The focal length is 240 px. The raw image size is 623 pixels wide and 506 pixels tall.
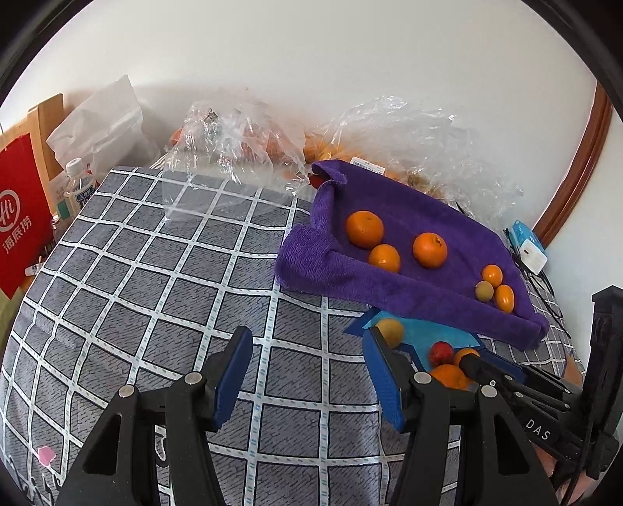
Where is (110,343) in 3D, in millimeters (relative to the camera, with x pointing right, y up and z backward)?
(-135, -50, -118)

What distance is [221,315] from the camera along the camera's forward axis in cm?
16.5

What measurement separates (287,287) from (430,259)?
0.16 m

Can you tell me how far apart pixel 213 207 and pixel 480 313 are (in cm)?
29.8

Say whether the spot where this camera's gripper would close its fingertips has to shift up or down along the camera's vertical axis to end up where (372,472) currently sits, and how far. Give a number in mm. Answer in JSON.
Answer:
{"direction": "down", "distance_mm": 94}

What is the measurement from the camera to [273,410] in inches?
5.07

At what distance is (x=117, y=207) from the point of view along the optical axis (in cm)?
19.9

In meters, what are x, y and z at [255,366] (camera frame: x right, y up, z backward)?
(-0.034, -0.062, -0.144)

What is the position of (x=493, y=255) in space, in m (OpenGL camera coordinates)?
(0.326, 0.026, -0.328)

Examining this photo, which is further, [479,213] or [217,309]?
[479,213]

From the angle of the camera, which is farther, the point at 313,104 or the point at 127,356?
the point at 313,104

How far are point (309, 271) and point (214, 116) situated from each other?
9.96 inches

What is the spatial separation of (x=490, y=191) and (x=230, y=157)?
483 mm

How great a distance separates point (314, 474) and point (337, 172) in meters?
0.29

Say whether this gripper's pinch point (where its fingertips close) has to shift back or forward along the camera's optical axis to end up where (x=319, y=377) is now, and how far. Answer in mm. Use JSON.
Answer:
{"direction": "forward", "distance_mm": 19}

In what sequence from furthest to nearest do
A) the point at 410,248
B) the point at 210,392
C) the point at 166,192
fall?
the point at 410,248 → the point at 166,192 → the point at 210,392

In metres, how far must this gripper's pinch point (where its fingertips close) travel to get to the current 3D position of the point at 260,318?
0.05

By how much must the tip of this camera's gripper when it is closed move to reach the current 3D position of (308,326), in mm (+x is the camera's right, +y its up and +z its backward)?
(1, -7, -46)

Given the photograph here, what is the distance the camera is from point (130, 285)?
15.4cm

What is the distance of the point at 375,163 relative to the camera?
0.36 m

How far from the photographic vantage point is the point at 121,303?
14.1cm

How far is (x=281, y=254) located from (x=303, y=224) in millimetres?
73

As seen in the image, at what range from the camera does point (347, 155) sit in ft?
1.17

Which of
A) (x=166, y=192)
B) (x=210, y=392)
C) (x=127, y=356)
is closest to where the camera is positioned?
(x=210, y=392)

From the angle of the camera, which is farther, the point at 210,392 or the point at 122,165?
the point at 122,165

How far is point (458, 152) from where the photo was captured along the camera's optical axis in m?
0.37

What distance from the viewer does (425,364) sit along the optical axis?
17.8cm
